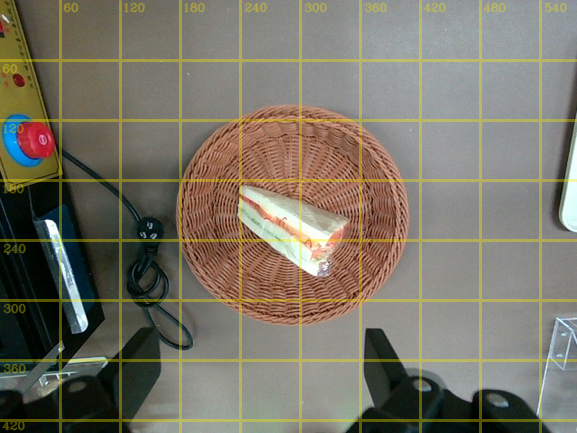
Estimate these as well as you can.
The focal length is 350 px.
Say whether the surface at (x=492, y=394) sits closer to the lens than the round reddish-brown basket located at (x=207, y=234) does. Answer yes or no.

yes

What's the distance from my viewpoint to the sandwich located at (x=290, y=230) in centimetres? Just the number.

39.4

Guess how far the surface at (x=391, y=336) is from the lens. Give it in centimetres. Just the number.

56.6

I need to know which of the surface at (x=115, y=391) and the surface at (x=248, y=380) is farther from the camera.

surface at (x=248, y=380)

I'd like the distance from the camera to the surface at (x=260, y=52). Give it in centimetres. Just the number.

42.7

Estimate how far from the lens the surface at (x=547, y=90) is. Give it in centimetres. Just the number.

44.1

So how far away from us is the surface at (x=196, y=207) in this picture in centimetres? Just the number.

45.6

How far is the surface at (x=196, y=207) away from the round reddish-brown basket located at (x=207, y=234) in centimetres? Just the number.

4.6

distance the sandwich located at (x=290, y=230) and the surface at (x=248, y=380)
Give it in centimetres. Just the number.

33.7

